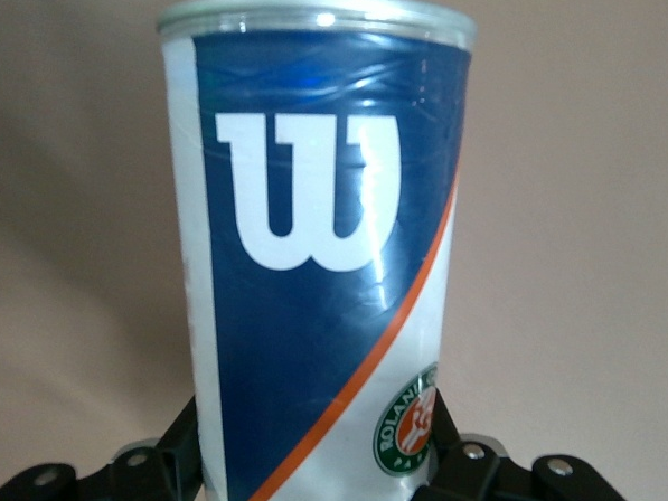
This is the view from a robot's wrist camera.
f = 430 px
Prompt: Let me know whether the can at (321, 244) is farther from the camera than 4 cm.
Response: Yep.

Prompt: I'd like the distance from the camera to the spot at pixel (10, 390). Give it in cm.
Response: 22.8 cm.

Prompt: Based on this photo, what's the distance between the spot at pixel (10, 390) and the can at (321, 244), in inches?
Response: 9.0 in.

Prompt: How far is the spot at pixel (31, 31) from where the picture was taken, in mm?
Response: 191 mm.

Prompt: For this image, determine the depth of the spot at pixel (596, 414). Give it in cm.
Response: 37.0 cm.

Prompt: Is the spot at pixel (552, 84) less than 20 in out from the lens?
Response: Yep.

